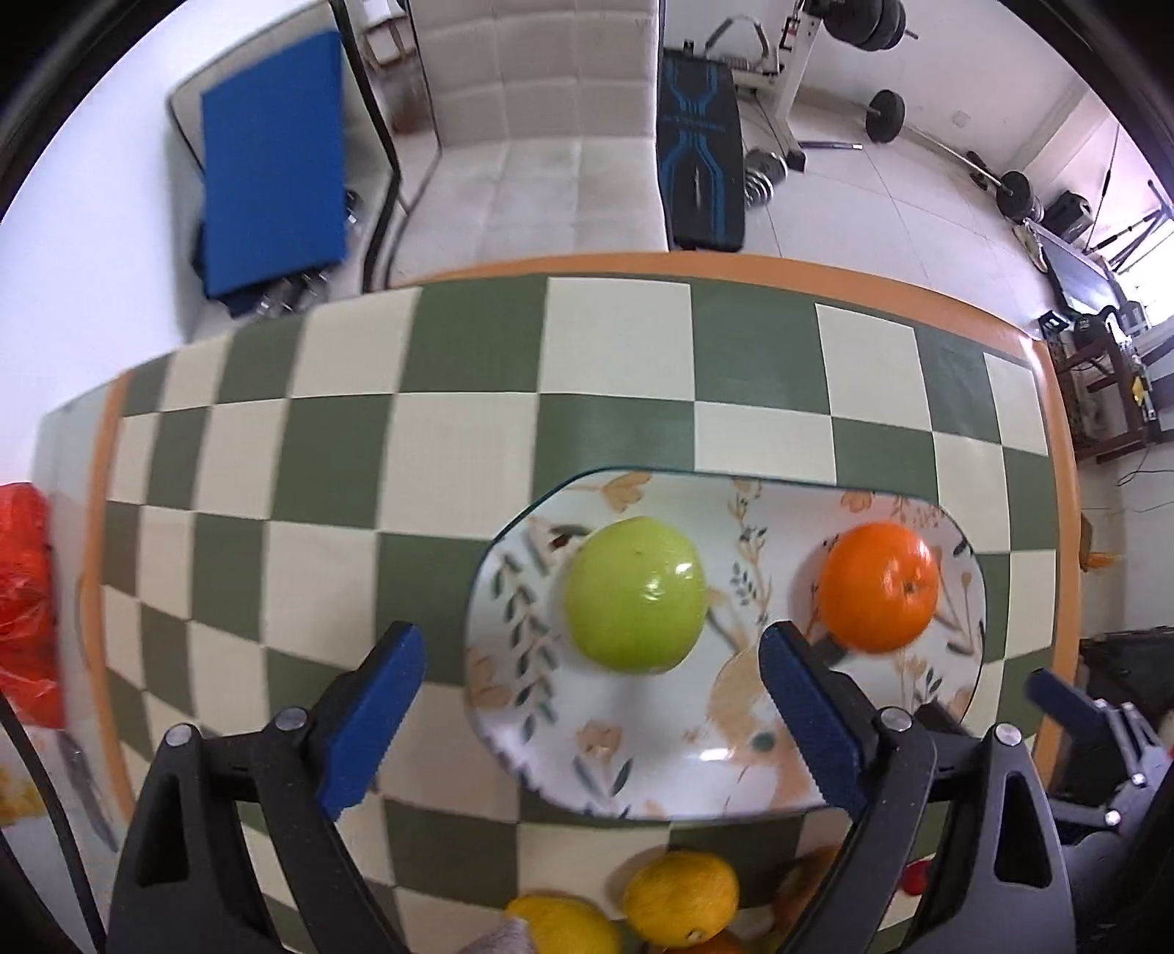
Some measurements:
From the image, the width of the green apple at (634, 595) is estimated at 5.6cm.
